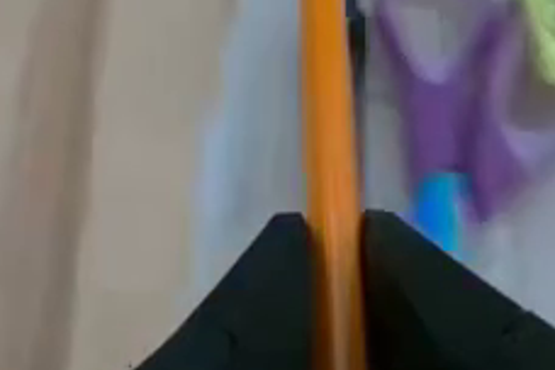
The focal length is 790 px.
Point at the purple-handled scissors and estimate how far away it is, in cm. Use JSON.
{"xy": [478, 157], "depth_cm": 20.6}
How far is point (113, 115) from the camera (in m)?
0.22
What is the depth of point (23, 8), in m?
0.24
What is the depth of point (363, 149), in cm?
21.7
